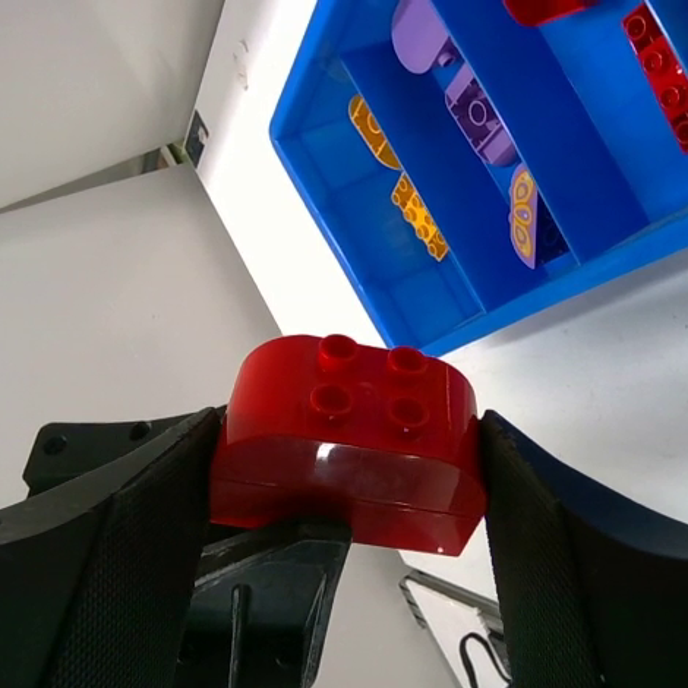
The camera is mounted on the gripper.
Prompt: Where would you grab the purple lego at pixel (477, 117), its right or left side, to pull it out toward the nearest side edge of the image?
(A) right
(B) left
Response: (A)

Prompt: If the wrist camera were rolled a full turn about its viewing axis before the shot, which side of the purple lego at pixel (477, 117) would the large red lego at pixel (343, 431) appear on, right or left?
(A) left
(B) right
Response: (A)

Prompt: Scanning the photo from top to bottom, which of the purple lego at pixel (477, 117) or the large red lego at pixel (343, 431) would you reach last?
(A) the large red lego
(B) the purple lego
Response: (A)

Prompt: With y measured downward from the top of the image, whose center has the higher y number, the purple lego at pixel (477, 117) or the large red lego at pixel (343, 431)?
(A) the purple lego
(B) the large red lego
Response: (B)

